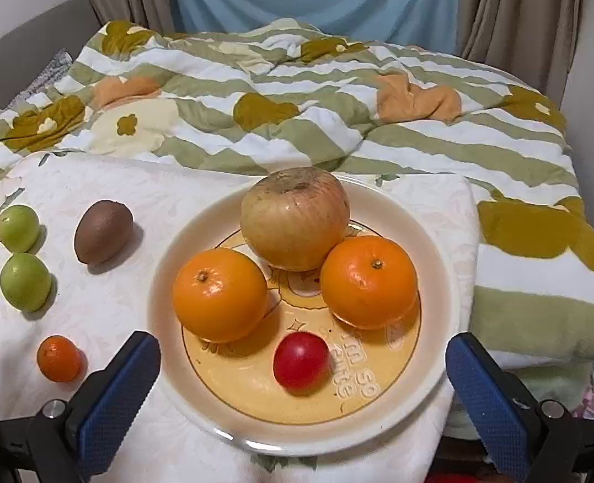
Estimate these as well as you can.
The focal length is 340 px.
sensor-to-spot at pixel (330, 156) distance: 597 mm
the spot at pixel (34, 233) camera depth: 283 mm
which farther the spot at pixel (114, 184) or the spot at pixel (548, 444): the spot at pixel (114, 184)
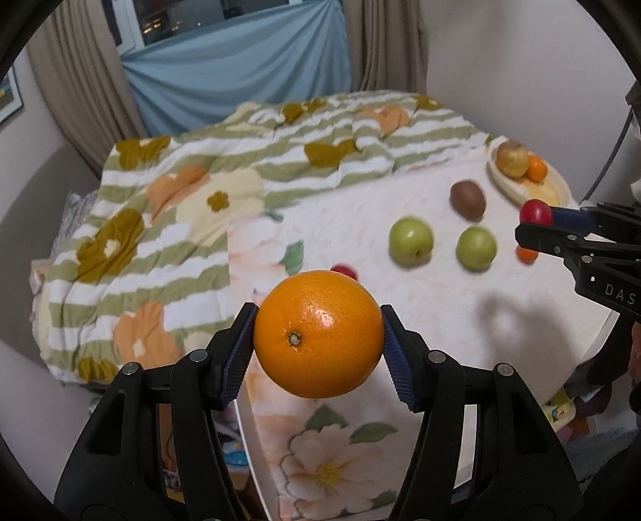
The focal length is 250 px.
sensor-to-spot at pixel (340, 68) distance: 1262 mm
the spot at pixel (354, 249) camera depth: 307 mm
which farther the spot at pixel (495, 155) or the spot at pixel (390, 151): the spot at pixel (390, 151)
